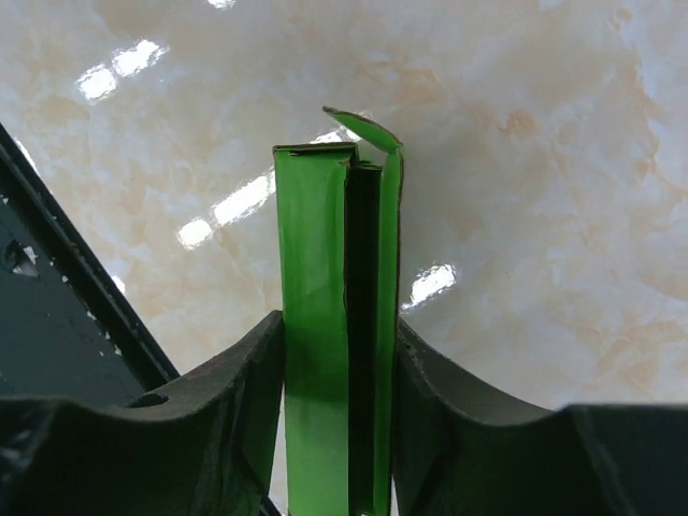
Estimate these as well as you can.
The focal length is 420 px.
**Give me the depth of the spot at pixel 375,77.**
187 millimetres

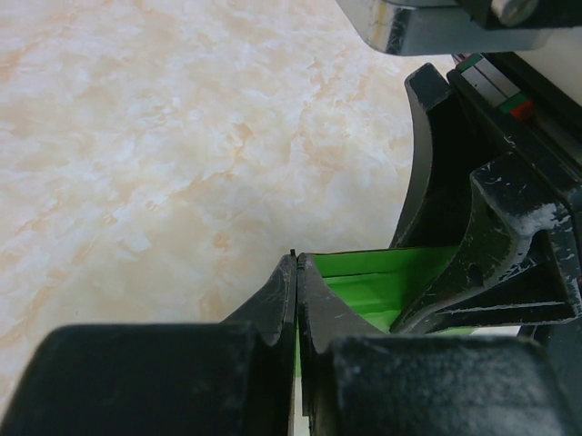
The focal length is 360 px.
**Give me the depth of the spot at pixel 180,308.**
225 millimetres

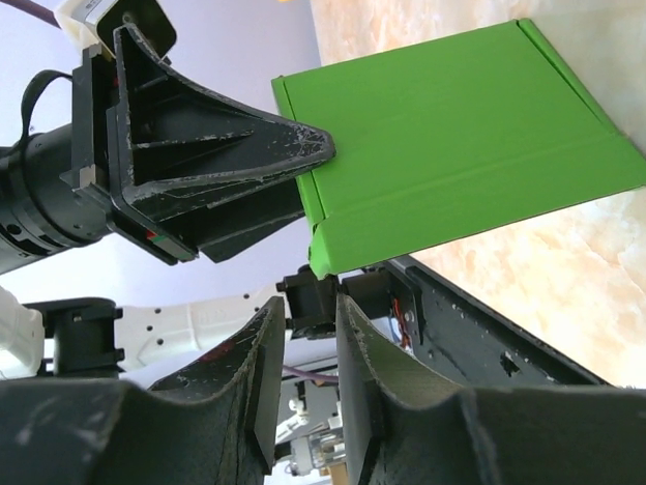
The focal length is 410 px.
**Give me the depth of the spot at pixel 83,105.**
175 millimetres

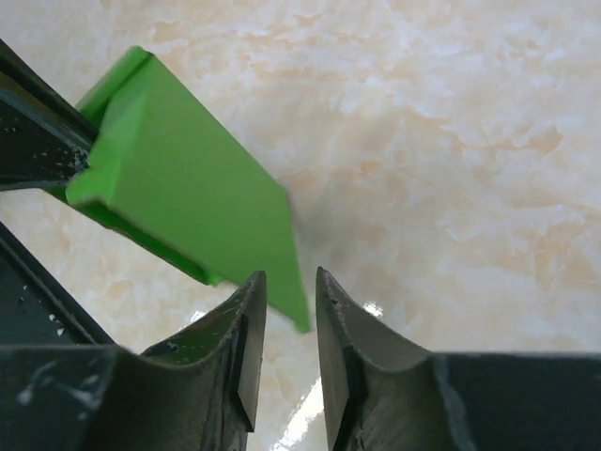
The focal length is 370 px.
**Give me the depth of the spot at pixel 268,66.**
315 millimetres

